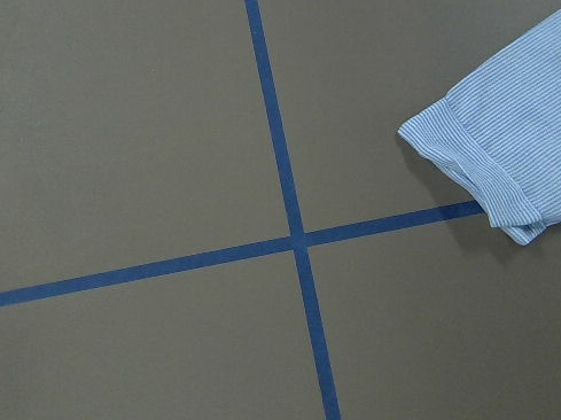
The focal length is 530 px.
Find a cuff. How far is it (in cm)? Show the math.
Location: (438, 135)
Opposite edges: (419, 114), (529, 241)
Span in the image = √((529 - 419)² + (241 - 114)²) = 168 px
True span ≈ 11.2 cm
Distance = focal length · true span / span in the image = 530 · 11.2 / 168 = 35.3 cm
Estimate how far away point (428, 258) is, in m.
0.373
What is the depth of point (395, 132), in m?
0.393
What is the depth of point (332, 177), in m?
0.390
